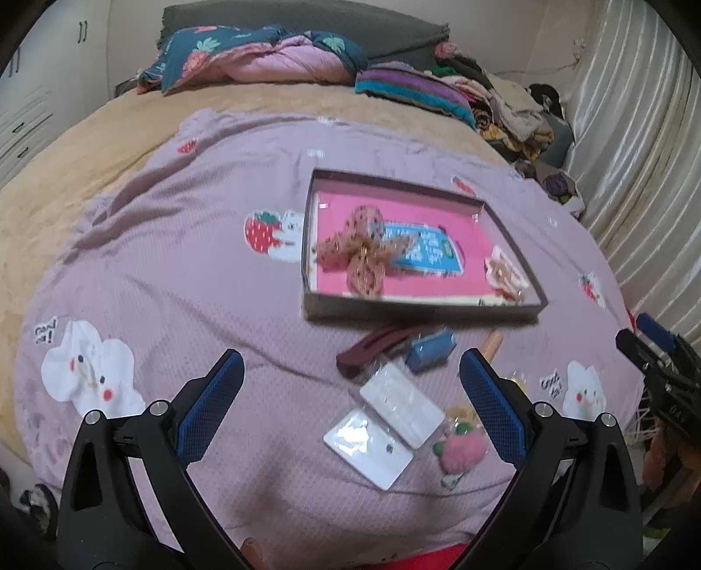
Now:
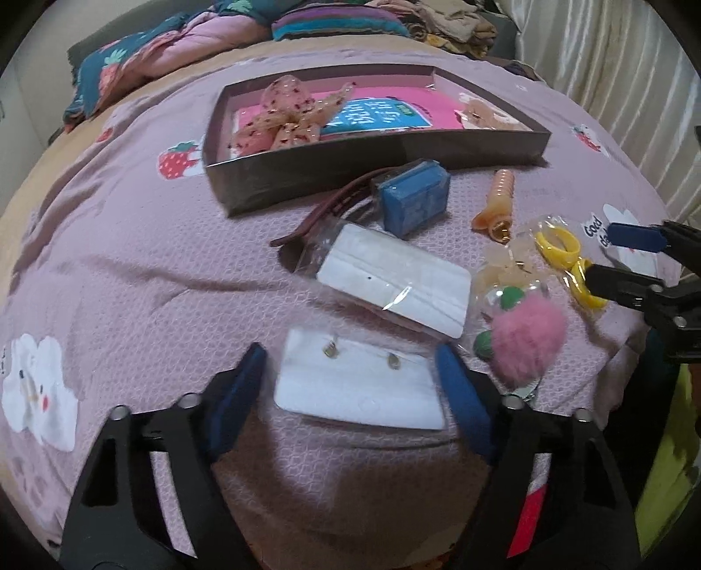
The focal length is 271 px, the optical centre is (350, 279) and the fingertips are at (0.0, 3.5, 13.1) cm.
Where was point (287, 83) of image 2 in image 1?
[370, 212]
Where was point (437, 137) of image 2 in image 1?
[460, 307]
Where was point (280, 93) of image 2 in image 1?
[363, 218]
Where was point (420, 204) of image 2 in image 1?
[431, 358]
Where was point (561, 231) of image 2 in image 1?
[517, 386]
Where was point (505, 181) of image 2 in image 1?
[495, 342]
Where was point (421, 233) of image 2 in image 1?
[426, 371]
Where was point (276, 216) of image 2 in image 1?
[340, 332]
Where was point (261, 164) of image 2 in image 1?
[344, 302]
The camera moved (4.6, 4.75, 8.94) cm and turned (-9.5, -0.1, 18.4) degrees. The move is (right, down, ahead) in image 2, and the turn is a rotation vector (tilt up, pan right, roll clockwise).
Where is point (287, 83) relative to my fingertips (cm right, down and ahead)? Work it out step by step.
Match in image 1: (370, 212)
Lens distortion: too large to triangulate
Estimated depth ≈ 19.0 cm
Right of the camera ≈ -5.6 cm
Down from the camera ≈ -17.6 cm
Offset = (right, down, depth) − fingertips = (-5.6, -17.6, 19.0) − (0.0, 3.5, 13.1) = (-5.6, -21.1, 5.9) cm
Between the fingers? no
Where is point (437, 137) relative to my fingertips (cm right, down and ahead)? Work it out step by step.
Match in image 1: (460, 307)
Lens distortion: too large to triangulate
Estimated depth ≈ 15.8 cm
Right of the camera ≈ 5.9 cm
Down from the camera ≈ -9.6 cm
Offset = (right, down, depth) − fingertips = (5.9, -9.6, 15.8) − (0.0, 3.5, 13.1) = (5.9, -13.1, 2.7) cm
Between the fingers? no
